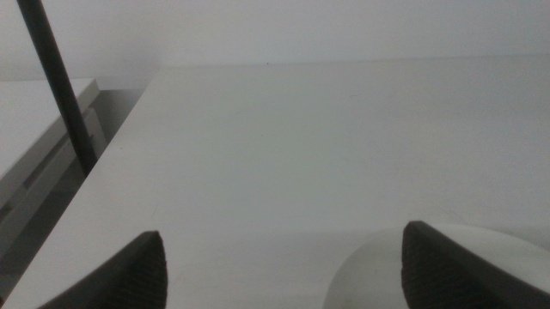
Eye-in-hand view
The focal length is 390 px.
Input: What distance along the pointing axis separates the jaws from the dark pole? Tell me briefly.
Output: Roughly 11.2 inches ahead of the tips.
Input: Estimate how far the dark pole sits to the left or right of the gripper tips. Tell me briefly.
Output: Should be 8.6 inches left.
Input: For the tool to point directly at the dark pole, does it move up or down in the camera picture? Tell me briefly.
Output: It's up.
